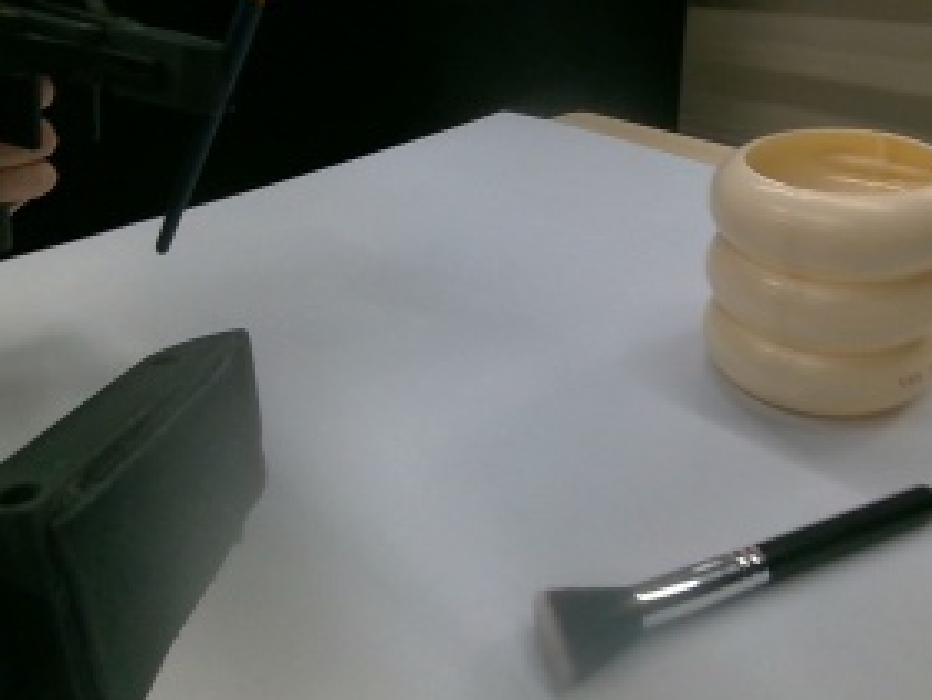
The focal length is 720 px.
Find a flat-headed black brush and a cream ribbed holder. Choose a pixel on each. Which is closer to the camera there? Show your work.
Flat-headed black brush: at (592, 618), depth ≈ 21.3 cm
Cream ribbed holder: at (850, 207), depth ≈ 25.6 cm
Compare the depths: 21.3 < 25.6
Closer: flat-headed black brush
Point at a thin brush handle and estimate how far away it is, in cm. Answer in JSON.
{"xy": [688, 588], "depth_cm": 22.4}
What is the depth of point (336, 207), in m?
0.546
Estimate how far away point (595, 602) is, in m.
0.216
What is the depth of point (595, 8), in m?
1.236
